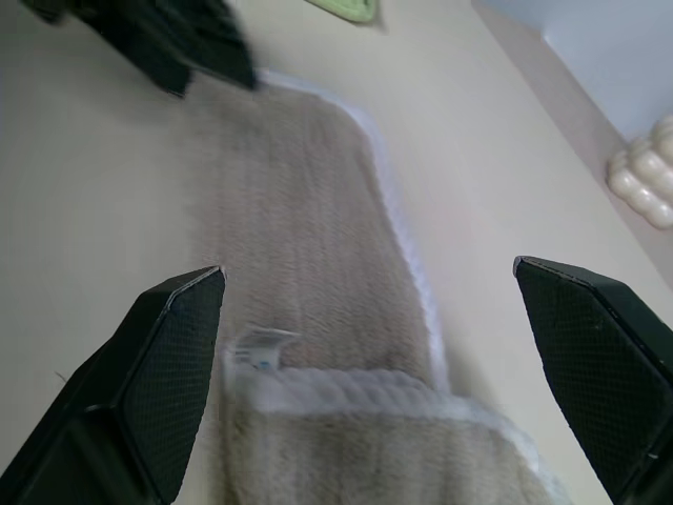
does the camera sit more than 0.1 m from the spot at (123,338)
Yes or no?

No

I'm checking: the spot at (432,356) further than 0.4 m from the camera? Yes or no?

No

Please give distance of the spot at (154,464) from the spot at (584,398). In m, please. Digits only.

0.075

